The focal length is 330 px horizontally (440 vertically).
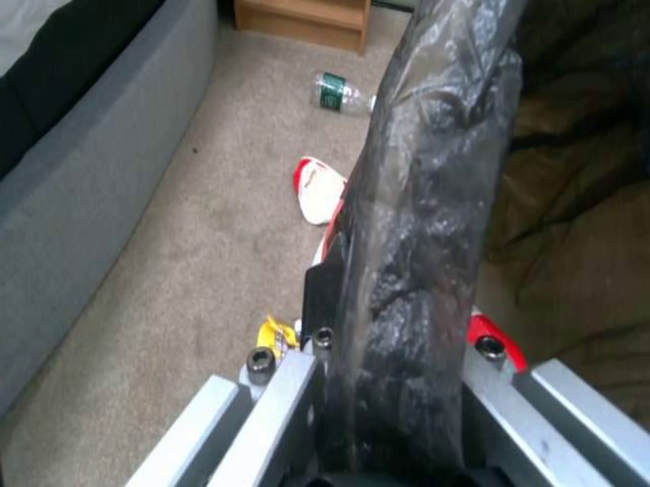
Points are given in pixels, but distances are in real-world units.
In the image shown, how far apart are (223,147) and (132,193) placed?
0.764 feet

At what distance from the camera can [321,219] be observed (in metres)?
0.67

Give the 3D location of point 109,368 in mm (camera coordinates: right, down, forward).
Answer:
(-330, 136, 503)

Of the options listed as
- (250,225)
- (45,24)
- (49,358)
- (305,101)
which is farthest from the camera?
(305,101)

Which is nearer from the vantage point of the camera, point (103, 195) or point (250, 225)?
point (103, 195)

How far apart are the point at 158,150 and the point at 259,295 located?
0.984 feet

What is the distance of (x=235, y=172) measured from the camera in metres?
0.73

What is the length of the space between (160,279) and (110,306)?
3.24 inches

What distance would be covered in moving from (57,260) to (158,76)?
0.30m

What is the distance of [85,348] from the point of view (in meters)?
0.51

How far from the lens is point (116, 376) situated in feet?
1.64

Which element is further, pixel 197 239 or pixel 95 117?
pixel 197 239

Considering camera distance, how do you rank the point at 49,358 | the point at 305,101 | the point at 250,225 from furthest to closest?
the point at 305,101
the point at 250,225
the point at 49,358

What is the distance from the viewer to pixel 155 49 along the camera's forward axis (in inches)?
22.52

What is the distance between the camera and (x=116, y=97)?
1.626 feet

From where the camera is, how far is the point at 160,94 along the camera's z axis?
2.017 feet

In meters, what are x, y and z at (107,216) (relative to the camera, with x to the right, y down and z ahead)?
(-0.347, -0.041, 0.526)

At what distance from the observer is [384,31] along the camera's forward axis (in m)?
1.11

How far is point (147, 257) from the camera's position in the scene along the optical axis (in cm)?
60.1

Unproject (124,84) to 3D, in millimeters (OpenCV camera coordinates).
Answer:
(-312, -194, 511)

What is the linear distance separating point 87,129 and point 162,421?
326 mm

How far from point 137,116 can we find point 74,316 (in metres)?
0.26

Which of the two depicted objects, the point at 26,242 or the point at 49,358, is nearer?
the point at 26,242
